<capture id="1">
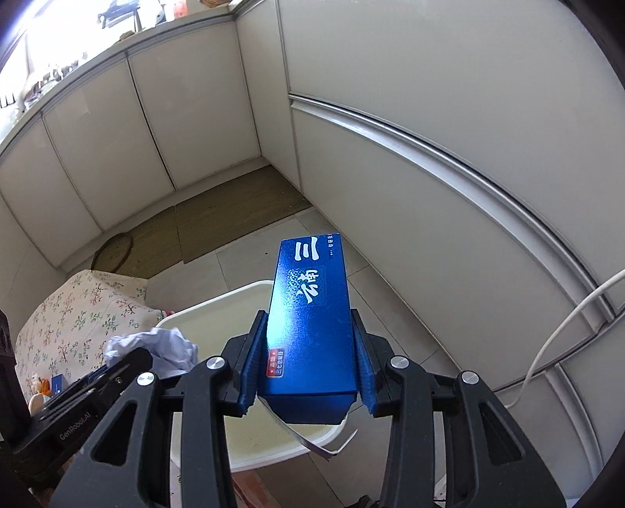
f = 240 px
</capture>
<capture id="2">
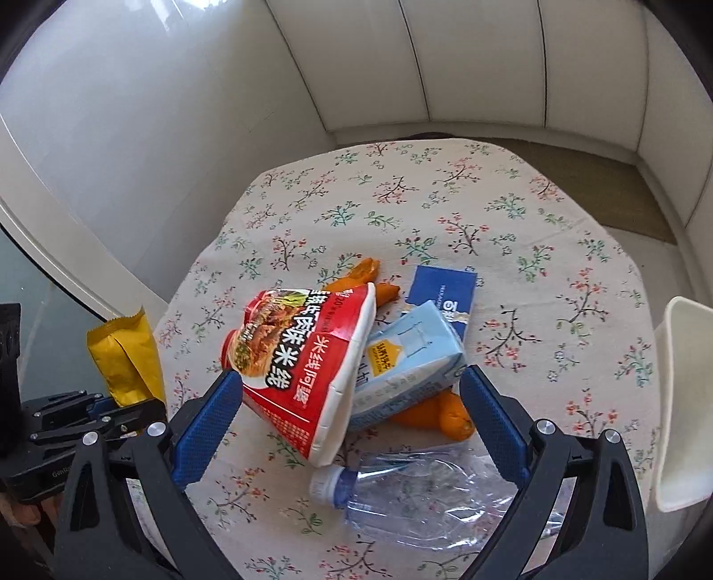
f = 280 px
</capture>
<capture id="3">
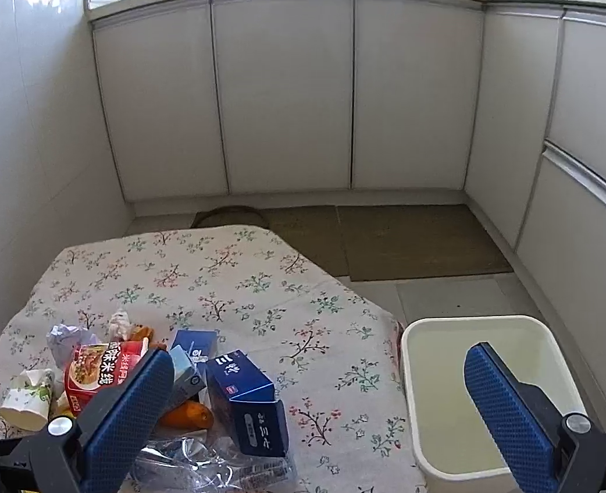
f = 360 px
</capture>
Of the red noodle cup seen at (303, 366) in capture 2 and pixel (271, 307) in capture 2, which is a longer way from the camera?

pixel (271, 307) in capture 2

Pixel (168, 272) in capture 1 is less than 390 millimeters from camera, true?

no

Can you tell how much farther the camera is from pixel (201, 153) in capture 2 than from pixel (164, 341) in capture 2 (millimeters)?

174 millimeters

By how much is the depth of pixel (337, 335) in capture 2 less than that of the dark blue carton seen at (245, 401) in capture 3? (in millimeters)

108 millimeters

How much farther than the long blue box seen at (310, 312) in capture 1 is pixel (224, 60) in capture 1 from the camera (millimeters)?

506 millimeters

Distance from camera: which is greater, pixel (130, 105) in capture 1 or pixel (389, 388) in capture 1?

pixel (130, 105) in capture 1

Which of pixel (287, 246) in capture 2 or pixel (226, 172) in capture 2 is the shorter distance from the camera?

pixel (287, 246) in capture 2

